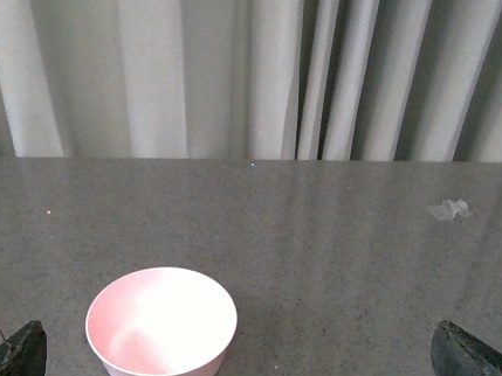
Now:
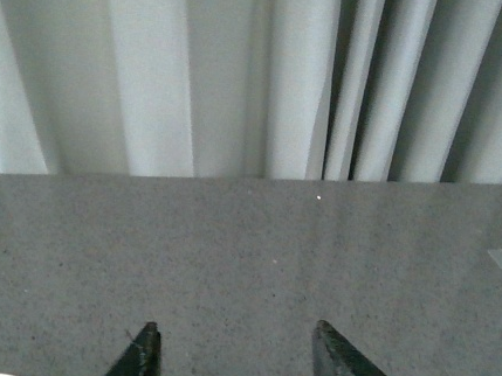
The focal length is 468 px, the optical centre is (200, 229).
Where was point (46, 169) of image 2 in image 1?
[61, 152]
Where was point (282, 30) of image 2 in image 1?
[258, 32]
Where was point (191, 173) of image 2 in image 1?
[185, 154]
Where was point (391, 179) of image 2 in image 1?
[353, 159]
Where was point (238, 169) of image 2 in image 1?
[224, 151]
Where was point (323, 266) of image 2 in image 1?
[293, 219]
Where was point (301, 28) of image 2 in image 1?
[272, 30]
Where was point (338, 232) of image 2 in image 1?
[307, 196]
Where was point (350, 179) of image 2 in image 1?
[319, 159]
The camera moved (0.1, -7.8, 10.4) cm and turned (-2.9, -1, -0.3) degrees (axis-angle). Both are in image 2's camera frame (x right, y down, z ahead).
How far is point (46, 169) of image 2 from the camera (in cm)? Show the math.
Same point in image 1: (61, 152)
Lens distortion: small
Without the rotation = (61, 152) rotated by (2.9, 1, 0.3) degrees = (69, 127)
Shift in y = 127 - 169 = -42 px
Pixels from centre = 127 - 229 = -102 px
Depth = (focal length · move down - pixels from centre · move ahead) / shift = (468 · (-7.8) - (-102) · 10.4) / (-42) = (-3650.4 - (-1060.8)) / (-42) = -2589.6 / (-42) = 61.7 cm
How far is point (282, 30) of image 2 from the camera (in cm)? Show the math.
Same point in image 1: (258, 32)
Lens distortion: small
Without the rotation = (258, 32) rotated by (2.9, 1, 0.3) degrees = (269, 3)
Shift in y = 3 - 30 = -27 px
Pixels from centre = 3 - 229 = -226 px
Depth = (focal length · move down - pixels from centre · move ahead) / shift = (468 · (-7.8) - (-226) · 10.4) / (-27) = (-3650.4 - (-2350.4)) / (-27) = -1300 / (-27) = 48.1 cm
